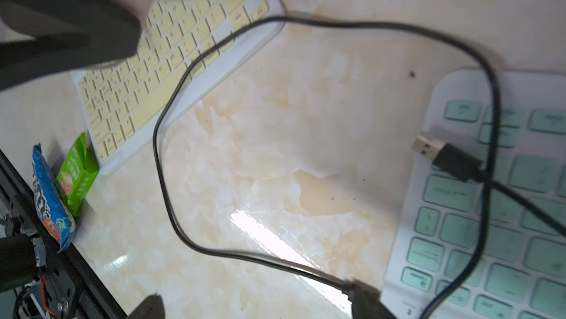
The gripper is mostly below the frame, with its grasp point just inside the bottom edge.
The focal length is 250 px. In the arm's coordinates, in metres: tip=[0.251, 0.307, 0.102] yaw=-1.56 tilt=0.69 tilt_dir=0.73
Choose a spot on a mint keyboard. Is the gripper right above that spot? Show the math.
Mint keyboard: at (544, 253)
Spot straight below the gripper: (317, 249)
Error right in the image ≈ 0.110 m
Error up in the image ≈ 0.014 m
Image right, in the arm's axes = (cos(yaw), sin(yaw)) = (cos(-1.56), sin(-1.56)) = (0.011, -1.000)
Image up, in the arm's axes = (-sin(yaw), cos(yaw)) = (1.000, 0.011)
Move = error right × image right + error up × image up = 0.110 × (0.011, -1.000) + 0.014 × (1.000, 0.011) = (0.015, -0.110) m
Goal = tip + move = (0.251, 0.307) + (0.015, -0.110) = (0.266, 0.197) m
Distance to move = √(0.015² + (-0.110)²) = 0.111 m
Lined up (within 0.02 m)? 0.111 ≥ 0.02, so no
